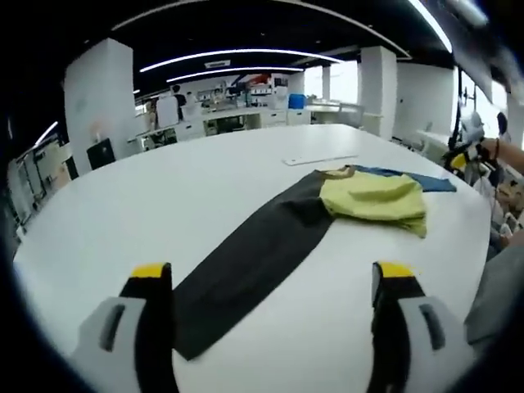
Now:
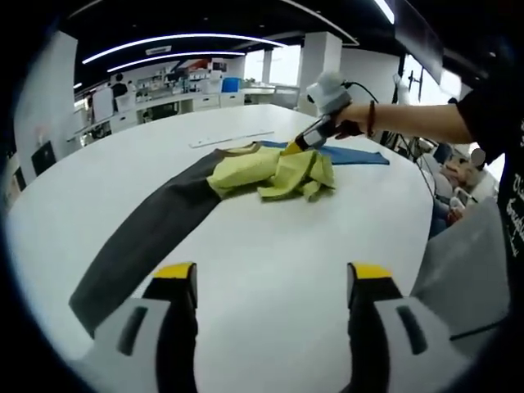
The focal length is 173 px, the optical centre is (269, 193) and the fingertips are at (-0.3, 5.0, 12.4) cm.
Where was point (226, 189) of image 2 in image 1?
[339, 211]
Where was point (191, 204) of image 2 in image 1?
[306, 222]
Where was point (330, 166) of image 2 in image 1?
[421, 195]
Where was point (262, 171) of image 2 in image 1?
[370, 196]
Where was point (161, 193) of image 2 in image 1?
[273, 209]
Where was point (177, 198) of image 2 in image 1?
[291, 215]
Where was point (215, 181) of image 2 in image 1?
[329, 202]
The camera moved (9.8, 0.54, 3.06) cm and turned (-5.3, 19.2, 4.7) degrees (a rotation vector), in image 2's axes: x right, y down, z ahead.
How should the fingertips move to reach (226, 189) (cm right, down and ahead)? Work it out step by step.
Match in image 1: (339, 211)
Lens distortion: too large to triangulate
Estimated depth: about 28.9 cm
Right of the camera: about -7.4 cm
Down from the camera: about -0.7 cm
From the fingertips = (right, down, depth) - fingertips = (-7.4, -0.7, 28.9) - (-0.3, 5.0, 12.4) = (-7.1, -5.7, 16.5) cm
Between the fingers? no
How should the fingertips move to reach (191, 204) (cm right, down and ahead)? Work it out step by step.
Match in image 1: (306, 222)
Lens distortion: too large to triangulate
Estimated depth: about 26.3 cm
Right of the camera: about -12.9 cm
Down from the camera: about 1.8 cm
From the fingertips = (right, down, depth) - fingertips = (-12.9, 1.8, 26.3) - (-0.3, 5.0, 12.4) = (-12.6, -3.2, 13.9) cm
Between the fingers? no
